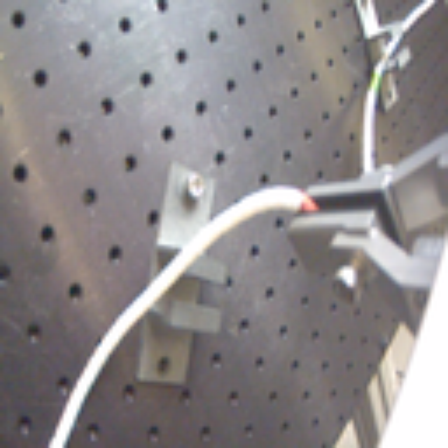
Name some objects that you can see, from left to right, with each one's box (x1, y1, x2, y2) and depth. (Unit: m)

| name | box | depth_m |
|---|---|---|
| gray metal bracket | [136, 164, 228, 385] | 0.191 |
| silver screw | [186, 172, 206, 200] | 0.197 |
| gray metal bracket | [354, 0, 413, 112] | 0.300 |

